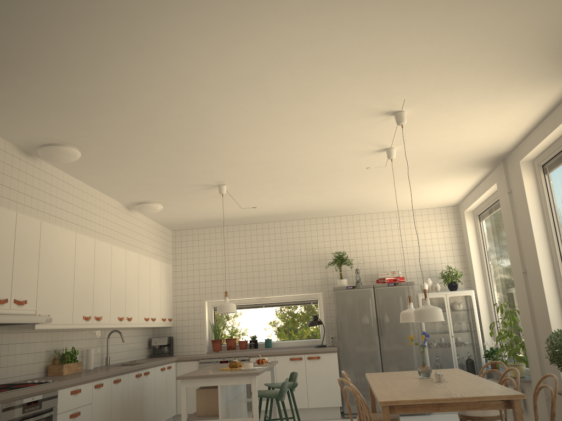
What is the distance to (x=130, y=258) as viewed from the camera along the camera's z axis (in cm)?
624

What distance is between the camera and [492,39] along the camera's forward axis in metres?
3.01

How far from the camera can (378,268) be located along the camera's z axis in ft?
24.4

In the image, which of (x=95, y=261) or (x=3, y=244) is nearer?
(x=3, y=244)

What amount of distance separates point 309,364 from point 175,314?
230 centimetres

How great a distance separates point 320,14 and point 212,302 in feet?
19.3

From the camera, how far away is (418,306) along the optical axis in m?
6.82

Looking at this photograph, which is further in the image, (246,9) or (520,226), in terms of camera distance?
(520,226)

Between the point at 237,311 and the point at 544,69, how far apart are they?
18.5 ft

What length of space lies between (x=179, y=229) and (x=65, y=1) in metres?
5.69

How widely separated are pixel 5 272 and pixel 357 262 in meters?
4.96

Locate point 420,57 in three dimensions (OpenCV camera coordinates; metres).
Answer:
(0.91, -0.97, 3.17)

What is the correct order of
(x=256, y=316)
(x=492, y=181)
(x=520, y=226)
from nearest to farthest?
(x=520, y=226) → (x=492, y=181) → (x=256, y=316)

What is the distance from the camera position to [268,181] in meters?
5.64

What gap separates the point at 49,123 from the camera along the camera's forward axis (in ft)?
12.4

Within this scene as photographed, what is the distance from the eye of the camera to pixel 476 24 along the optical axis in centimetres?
284

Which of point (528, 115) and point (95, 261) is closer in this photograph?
point (528, 115)

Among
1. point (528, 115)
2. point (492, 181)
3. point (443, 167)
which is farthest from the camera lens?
point (492, 181)

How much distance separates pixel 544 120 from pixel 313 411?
15.2ft

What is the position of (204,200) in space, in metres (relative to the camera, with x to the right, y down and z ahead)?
(-0.98, -0.08, 6.29)

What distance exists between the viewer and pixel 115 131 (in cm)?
399

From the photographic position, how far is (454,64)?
3280 mm

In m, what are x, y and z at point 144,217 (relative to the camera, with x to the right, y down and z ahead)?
(-1.93, 0.15, 6.85)
